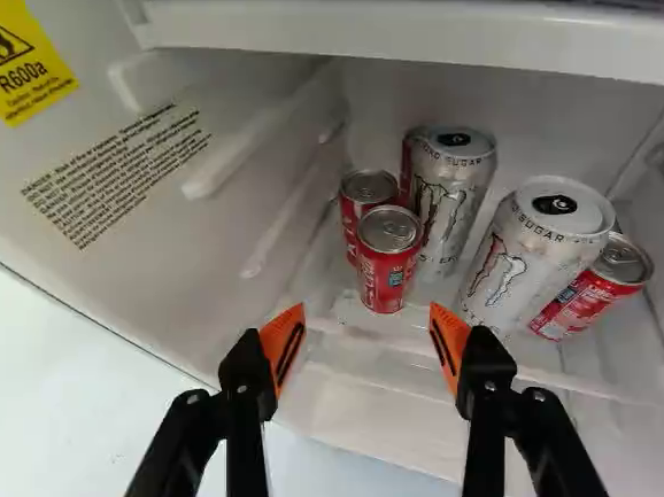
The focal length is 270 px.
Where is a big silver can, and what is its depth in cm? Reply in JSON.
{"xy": [539, 253], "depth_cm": 16.1}
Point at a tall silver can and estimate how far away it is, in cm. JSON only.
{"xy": [450, 183], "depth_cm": 21.4}
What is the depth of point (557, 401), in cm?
11.2
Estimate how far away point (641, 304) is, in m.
0.298
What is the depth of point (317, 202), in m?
0.346
